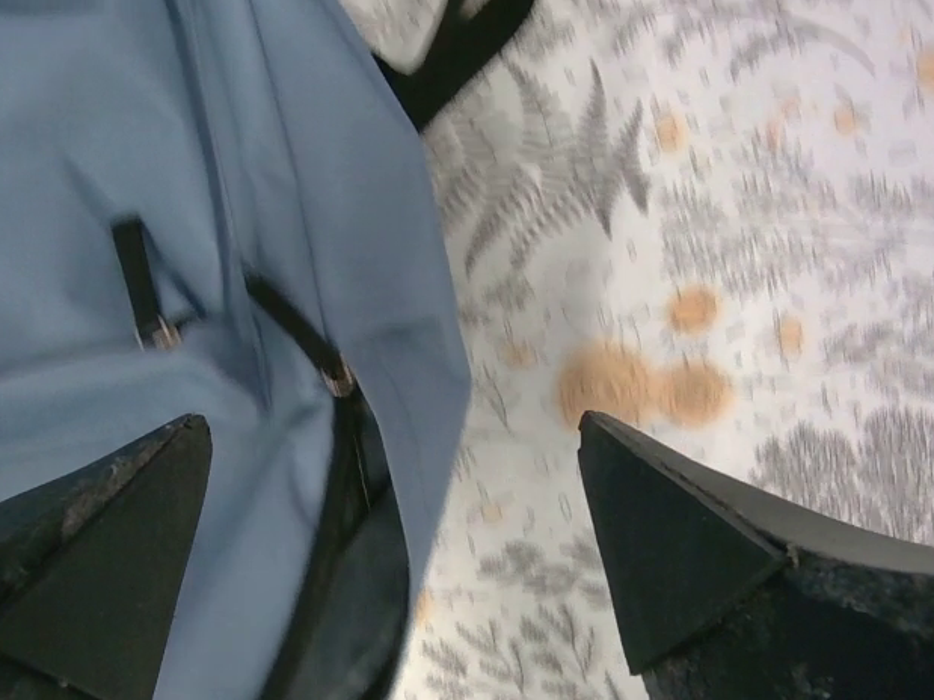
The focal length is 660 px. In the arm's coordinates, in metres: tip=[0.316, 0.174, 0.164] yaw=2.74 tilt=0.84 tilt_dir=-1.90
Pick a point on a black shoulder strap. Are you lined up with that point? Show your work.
Black shoulder strap: at (471, 36)
Going straight down, the gripper lands at: (417, 380)
Error right in the picture: about 0.023 m
Error up in the picture: about 0.153 m
Picture right, in the arm's axes = (cos(yaw), sin(yaw)) = (cos(2.74), sin(2.74)) = (-0.920, 0.391)
Picture up, in the arm's axes = (-sin(yaw), cos(yaw)) = (-0.391, -0.920)
Move = error right * picture right + error up * picture up = 0.023 * (-0.920, 0.391) + 0.153 * (-0.391, -0.920) = (-0.081, -0.132) m
Goal = tip + move = (0.316, 0.174) + (-0.081, -0.132) = (0.235, 0.042) m
Distance to move = sqrt((-0.081)^2 + (-0.132)^2) = 0.155 m
Lined up (within 0.02 m)? 0.155 >= 0.02, so no
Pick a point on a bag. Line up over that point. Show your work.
Bag: at (94, 225)
Going straight down, the gripper lands at: (417, 380)
Error right in the picture: about -0.131 m
Error up in the picture: about 0.064 m
Picture right, in the arm's axes = (cos(yaw), sin(yaw)) = (cos(2.74), sin(2.74)) = (-0.920, 0.391)
Picture up, in the arm's axes = (-sin(yaw), cos(yaw)) = (-0.391, -0.920)
Move = error right * picture right + error up * picture up = -0.131 * (-0.920, 0.391) + 0.064 * (-0.391, -0.920) = (0.095, -0.110) m
Goal = tip + move = (0.316, 0.174) + (0.095, -0.110) = (0.411, 0.064) m
Distance to move = sqrt(0.095^2 + (-0.110)^2) = 0.145 m
Lined up before moving (within 0.02 m)? 0.145 >= 0.02, so no
